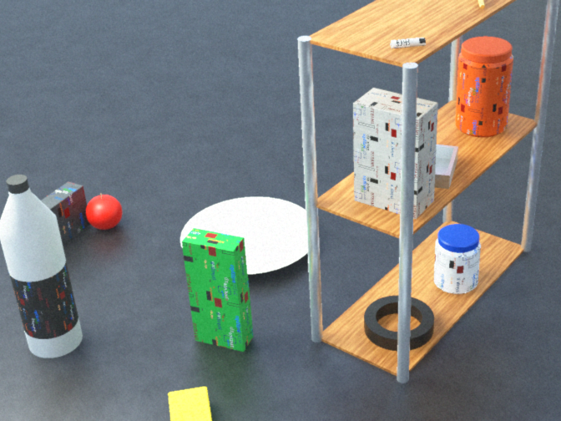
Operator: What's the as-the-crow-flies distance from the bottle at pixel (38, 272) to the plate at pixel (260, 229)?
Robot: 0.50 m
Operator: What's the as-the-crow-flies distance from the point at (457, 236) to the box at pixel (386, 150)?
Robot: 0.33 m
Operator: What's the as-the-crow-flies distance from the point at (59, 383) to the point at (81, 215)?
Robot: 0.44 m
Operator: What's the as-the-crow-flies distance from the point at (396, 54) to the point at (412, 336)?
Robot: 0.49 m
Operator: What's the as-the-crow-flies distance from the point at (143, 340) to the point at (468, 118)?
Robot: 0.65 m
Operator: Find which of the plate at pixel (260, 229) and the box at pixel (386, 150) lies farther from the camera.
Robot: The plate
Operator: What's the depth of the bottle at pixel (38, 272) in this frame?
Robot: 1.41 m
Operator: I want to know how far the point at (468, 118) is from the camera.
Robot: 1.48 m
